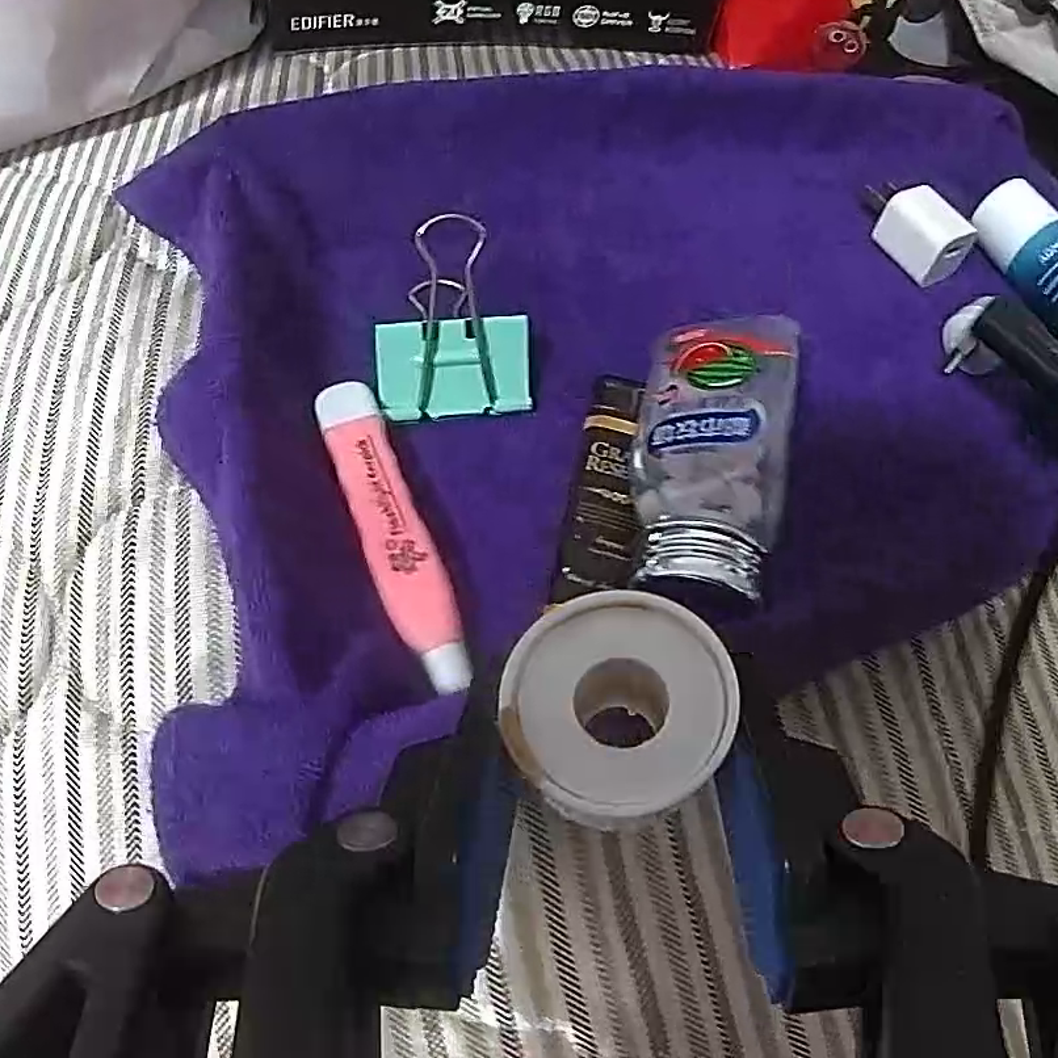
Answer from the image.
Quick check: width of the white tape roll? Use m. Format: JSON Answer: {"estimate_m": 0.030}
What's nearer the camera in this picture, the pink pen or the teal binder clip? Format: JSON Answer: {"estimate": "pink pen"}
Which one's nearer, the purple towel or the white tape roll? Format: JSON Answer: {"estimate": "white tape roll"}
